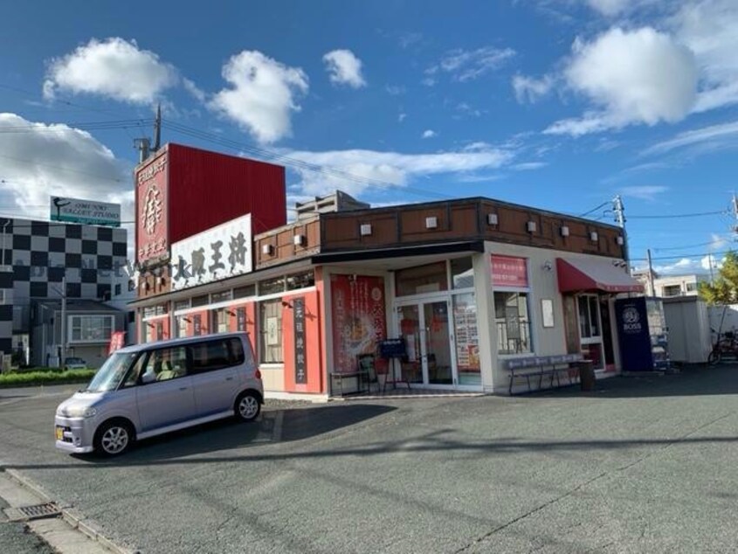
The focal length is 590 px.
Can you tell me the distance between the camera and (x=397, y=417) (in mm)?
10235

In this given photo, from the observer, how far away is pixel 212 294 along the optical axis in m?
18.7

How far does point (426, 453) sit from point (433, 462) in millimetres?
502

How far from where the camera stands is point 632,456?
6.54 meters

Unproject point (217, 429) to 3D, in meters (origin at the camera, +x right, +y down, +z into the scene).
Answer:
(-2.76, 2.78, 10.74)

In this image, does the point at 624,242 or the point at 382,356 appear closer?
the point at 382,356

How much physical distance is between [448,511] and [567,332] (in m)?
10.7

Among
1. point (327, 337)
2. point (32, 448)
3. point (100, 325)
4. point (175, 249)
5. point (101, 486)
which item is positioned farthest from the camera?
point (100, 325)

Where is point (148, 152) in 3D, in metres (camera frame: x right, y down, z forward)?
(-10.03, -5.65, 26.68)

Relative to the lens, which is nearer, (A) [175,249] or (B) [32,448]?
(B) [32,448]

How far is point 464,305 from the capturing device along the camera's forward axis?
521 inches

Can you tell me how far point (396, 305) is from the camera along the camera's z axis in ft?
47.9

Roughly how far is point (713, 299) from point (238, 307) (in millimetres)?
29974

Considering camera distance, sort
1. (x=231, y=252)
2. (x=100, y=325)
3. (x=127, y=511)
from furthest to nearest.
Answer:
(x=100, y=325), (x=231, y=252), (x=127, y=511)

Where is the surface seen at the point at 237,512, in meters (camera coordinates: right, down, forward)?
(-1.30, 2.34, 5.85)

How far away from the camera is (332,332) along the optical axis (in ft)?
44.6

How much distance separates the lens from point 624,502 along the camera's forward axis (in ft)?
16.8

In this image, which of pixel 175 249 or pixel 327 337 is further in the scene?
pixel 175 249

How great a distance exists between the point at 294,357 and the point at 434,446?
7149 mm

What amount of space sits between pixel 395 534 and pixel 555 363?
9994 mm

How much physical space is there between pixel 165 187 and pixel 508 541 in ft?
62.5

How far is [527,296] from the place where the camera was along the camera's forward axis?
14.0 metres

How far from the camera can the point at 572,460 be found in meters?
6.53
